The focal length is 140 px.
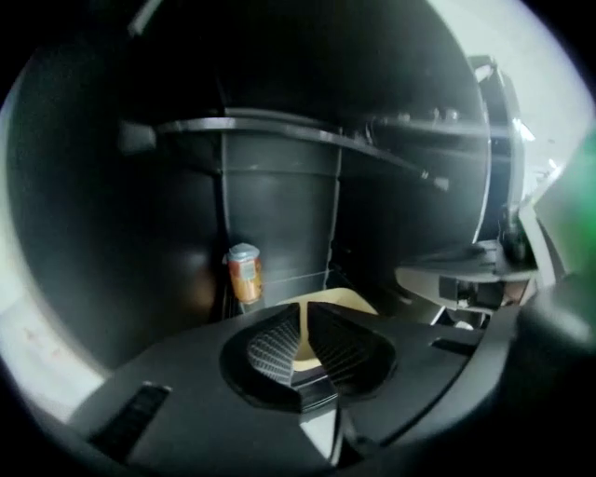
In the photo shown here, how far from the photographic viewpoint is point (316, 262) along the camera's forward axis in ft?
1.37

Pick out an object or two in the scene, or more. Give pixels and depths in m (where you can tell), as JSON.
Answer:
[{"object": "shelf", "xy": [279, 130]}, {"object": "orange can", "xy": [244, 273], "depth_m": 0.242}, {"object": "beige container", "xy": [343, 300]}]

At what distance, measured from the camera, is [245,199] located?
0.30m

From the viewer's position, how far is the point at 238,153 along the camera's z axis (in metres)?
0.26

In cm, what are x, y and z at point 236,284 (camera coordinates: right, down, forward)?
(-12.4, 9.6, 25.2)

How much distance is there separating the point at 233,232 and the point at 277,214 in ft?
0.37

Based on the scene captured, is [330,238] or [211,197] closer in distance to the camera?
[211,197]

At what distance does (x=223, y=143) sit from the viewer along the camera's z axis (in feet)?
0.79

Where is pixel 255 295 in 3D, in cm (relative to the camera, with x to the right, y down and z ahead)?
(-9.2, 12.7, 27.4)

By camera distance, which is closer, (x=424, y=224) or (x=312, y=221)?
(x=424, y=224)

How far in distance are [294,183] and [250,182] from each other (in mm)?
101

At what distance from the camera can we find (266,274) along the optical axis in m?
0.37

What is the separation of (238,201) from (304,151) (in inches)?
7.49

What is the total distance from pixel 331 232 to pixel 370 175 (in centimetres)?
18.8

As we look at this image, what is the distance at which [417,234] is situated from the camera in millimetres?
190

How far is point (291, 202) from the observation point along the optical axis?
0.33 metres

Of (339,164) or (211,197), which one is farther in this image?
(339,164)

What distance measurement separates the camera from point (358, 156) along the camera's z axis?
290mm
